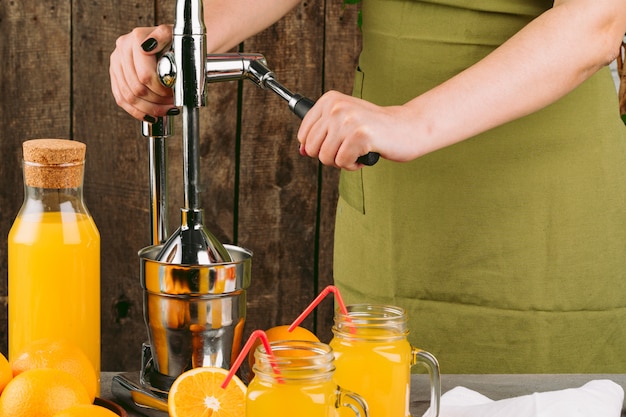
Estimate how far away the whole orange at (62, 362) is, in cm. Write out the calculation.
Endpoints: (13, 360), (98, 390)
Actual size ≈ 8.6 cm
Size in pixels = √((98 - 13)² + (390 - 360)²) = 90 px
Focal length ≈ 1550 px
Depth = focal length · actual size / size in pixels = 1550 · 8.6 / 90 = 148.1 cm
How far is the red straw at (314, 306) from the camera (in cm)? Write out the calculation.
Endpoints: (287, 329), (351, 320)
Actual size ≈ 6.0 cm
Size in pixels = √((351 - 287)² + (329 - 320)²) = 65 px
Depth = focal length · actual size / size in pixels = 1550 · 6.0 / 65 = 143.1 cm
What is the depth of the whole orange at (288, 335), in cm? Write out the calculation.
Endpoints: (248, 364), (315, 335)
Actual size ≈ 7.3 cm
Size in pixels = √((315 - 248)² + (364 - 335)²) = 73 px
Depth = focal length · actual size / size in pixels = 1550 · 7.3 / 73 = 155.0 cm
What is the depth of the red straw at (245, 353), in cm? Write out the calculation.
Endpoints: (222, 382), (282, 382)
Actual size ≈ 5.2 cm
Size in pixels = 282 - 222 = 60 px
Depth = focal length · actual size / size in pixels = 1550 · 5.2 / 60 = 134.3 cm
